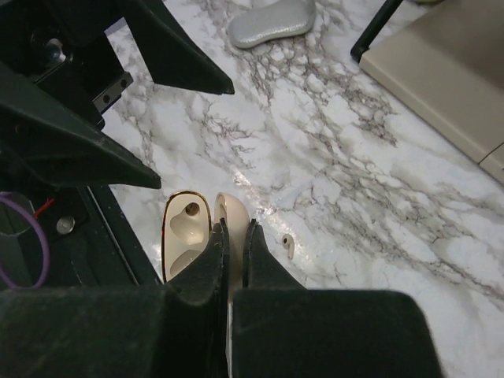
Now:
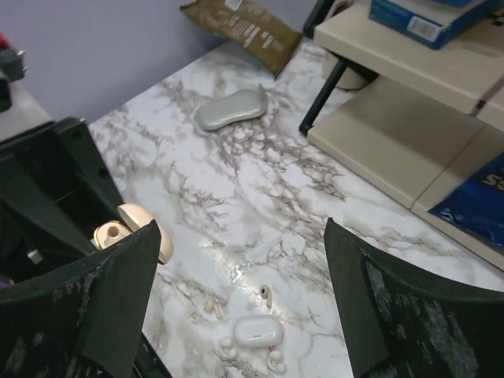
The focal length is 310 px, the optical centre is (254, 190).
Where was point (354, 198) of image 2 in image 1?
[408, 144]
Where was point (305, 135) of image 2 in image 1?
[357, 61]
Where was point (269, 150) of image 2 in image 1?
[311, 76]
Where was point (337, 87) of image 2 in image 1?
[407, 0]
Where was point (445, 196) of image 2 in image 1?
out of view
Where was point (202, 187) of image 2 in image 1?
[229, 115]
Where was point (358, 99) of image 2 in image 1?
[433, 16]
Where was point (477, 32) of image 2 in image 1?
out of view
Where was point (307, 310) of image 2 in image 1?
[333, 268]
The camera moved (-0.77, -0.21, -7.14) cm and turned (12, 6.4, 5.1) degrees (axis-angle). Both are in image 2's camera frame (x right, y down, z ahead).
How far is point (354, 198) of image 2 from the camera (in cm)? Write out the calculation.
Match in image 1: (408, 144)
Lens distortion: small
Without the rotation = (408, 144) rotated by (-12, -6.4, -5.1) degrees = (364, 199)
Shift in x = 364 − 354 = 10 px
Pixels from centre = 364 − 254 = 110 px
Depth = (focal length × move right − pixels from centre × move ahead) / shift = (310 × (-0.77) − 110 × (-7.14)) / 10 = (-238.7 − (-785.4)) / 10 = 546.7 / 10 = 54.7 cm
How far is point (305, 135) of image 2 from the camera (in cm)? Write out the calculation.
Match in image 1: (357, 61)
Lens distortion: small
Without the rotation = (357, 61) rotated by (-12, -6.4, -5.1) degrees = (307, 128)
Shift in y = 128 − 135 = -7 px, too small to triangulate
Depth ≈ 62.9 cm
